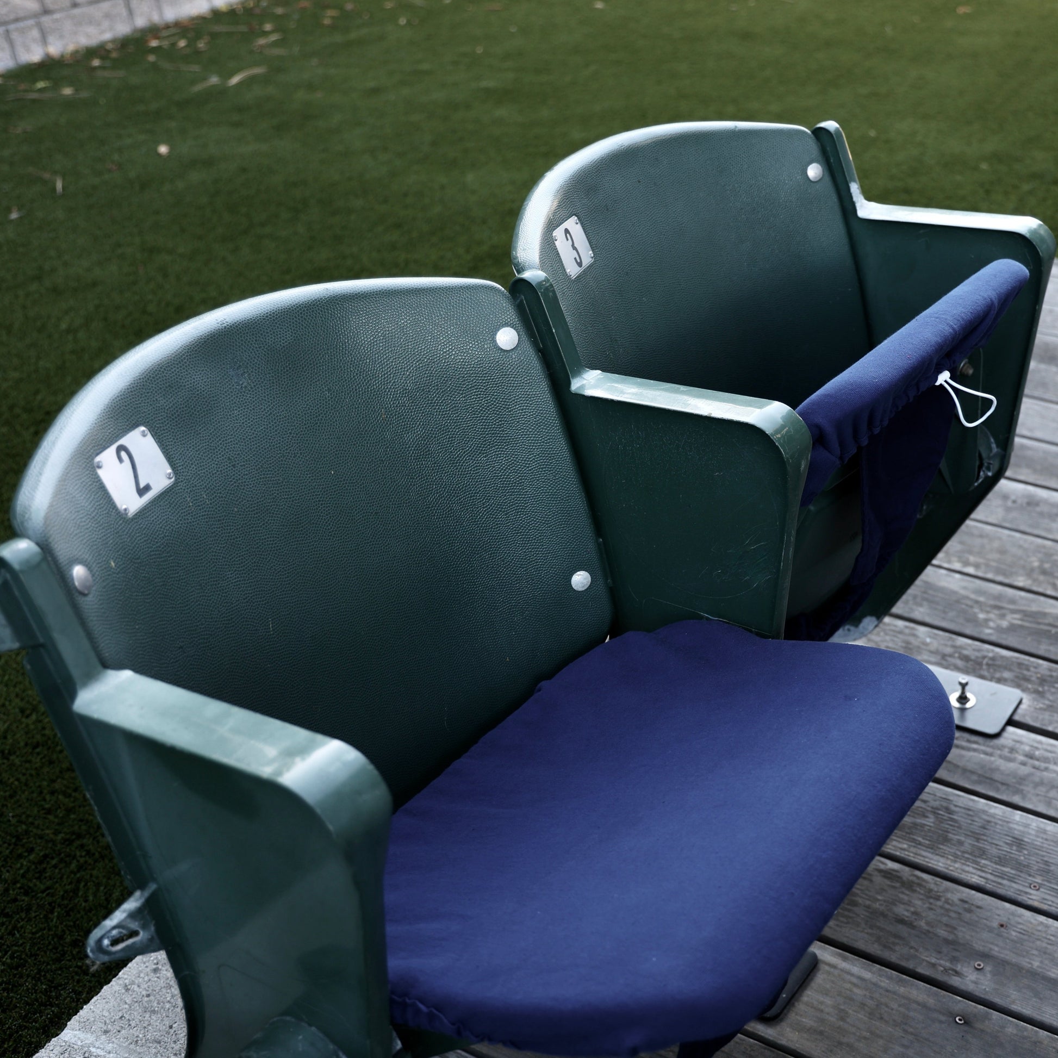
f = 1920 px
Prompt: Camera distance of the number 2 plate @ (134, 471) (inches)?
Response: 52.7 inches.

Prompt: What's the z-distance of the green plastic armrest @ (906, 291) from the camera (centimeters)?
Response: 191.0 centimeters.

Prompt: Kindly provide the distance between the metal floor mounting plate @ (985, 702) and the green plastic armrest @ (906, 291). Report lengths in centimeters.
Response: 45.7 centimeters.

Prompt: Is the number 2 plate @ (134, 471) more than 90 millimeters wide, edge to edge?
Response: No.

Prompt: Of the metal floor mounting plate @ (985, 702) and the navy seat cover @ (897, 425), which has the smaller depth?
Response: The navy seat cover.

